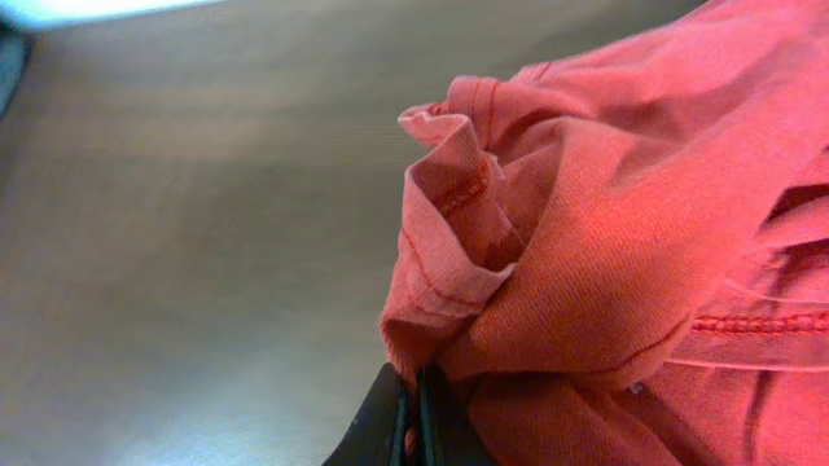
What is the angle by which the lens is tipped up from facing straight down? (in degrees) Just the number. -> 27
